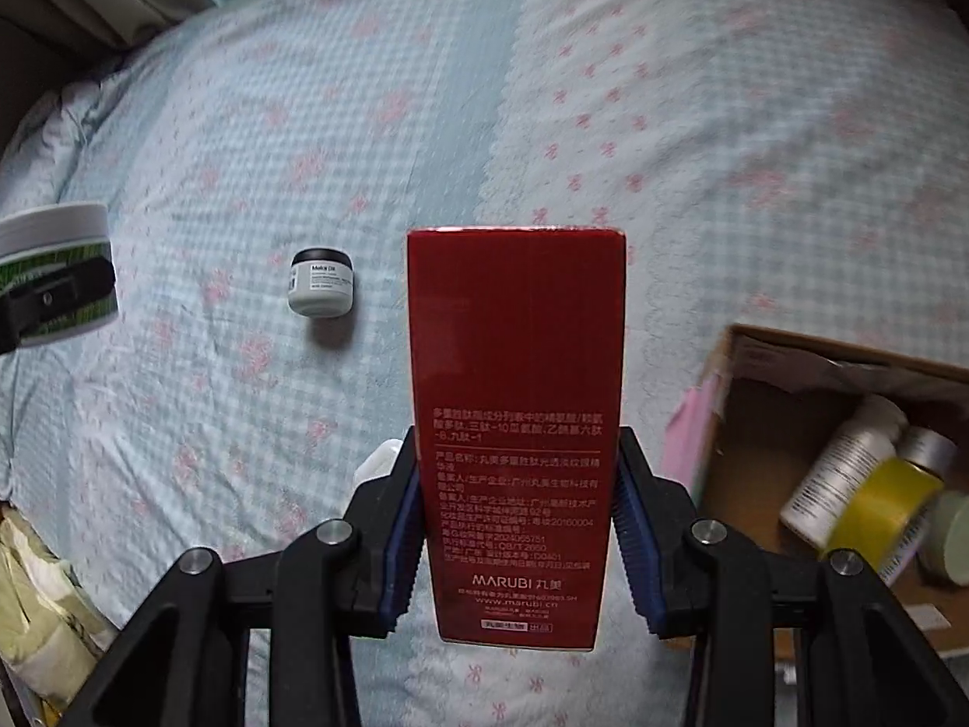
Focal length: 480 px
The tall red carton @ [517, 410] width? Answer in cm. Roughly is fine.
4 centimeters

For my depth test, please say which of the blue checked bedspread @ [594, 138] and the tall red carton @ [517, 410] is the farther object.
The blue checked bedspread

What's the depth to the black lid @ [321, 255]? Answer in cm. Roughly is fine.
36 centimeters

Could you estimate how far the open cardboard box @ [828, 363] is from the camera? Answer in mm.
219 millimeters

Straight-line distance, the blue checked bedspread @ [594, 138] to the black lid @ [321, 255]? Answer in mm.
243 millimeters

